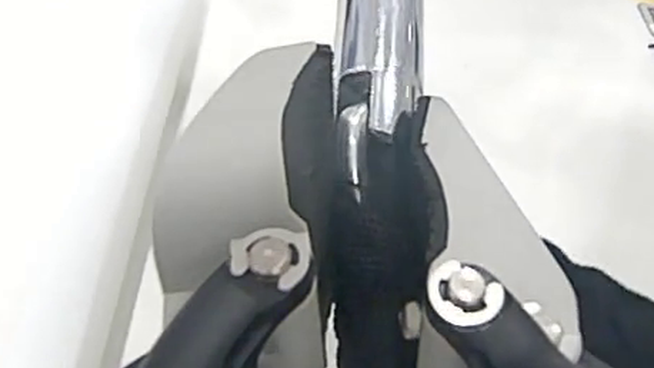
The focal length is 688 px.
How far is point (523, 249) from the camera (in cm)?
9.7
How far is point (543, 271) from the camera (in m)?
0.09
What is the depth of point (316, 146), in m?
0.12
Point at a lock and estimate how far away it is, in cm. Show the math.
Pixel: (385, 19)
Opposite edges: (336, 41), (422, 40)
Span in pixels = √((422 − 336)² + (41 − 40)²) = 86 px
Actual span ≈ 1.7 cm
Distance = focal length × actual span / span in pixels = 688 × 1.7 / 86 = 13.6 cm
